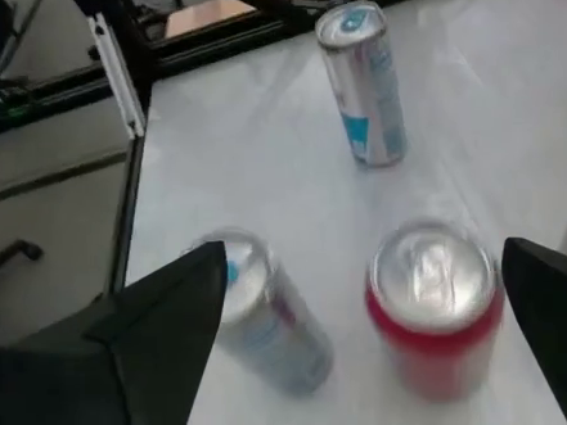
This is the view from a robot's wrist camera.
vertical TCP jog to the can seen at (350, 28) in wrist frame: Up by 62 millimetres
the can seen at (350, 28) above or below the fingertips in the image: Above
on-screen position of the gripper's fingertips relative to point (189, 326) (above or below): Above
